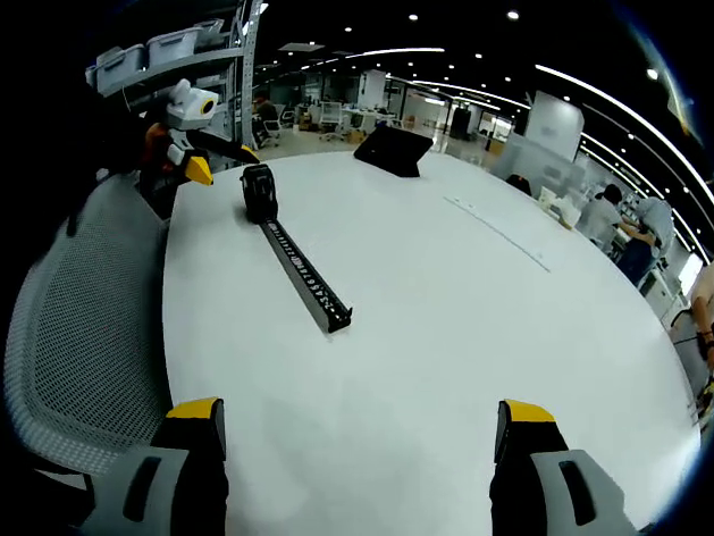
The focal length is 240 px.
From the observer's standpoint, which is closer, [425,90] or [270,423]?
[270,423]

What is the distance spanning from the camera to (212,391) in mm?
156

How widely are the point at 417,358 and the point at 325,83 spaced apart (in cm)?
607.6

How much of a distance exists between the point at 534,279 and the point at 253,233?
17.17 inches

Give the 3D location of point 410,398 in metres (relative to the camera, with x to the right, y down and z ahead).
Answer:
(0.043, 0.104, 0.170)

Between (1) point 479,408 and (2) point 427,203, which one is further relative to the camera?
(2) point 427,203

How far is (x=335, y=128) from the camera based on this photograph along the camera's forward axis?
4.06 meters

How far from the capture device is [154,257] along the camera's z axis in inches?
11.53

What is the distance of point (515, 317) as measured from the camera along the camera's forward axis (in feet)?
0.80

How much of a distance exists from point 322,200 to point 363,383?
330 mm

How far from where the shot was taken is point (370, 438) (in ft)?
0.47

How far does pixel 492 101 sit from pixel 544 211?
19.020 ft

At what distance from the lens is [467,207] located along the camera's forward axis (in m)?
0.47

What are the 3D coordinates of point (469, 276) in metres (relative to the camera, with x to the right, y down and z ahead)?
(0.147, 0.010, 0.292)

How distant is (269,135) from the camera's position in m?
3.81

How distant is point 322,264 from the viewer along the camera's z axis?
11.31 inches

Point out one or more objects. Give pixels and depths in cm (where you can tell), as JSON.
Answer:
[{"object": "case", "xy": [258, 189], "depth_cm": 34.6}, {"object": "mesh chair", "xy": [75, 336]}]

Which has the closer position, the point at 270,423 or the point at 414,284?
the point at 270,423
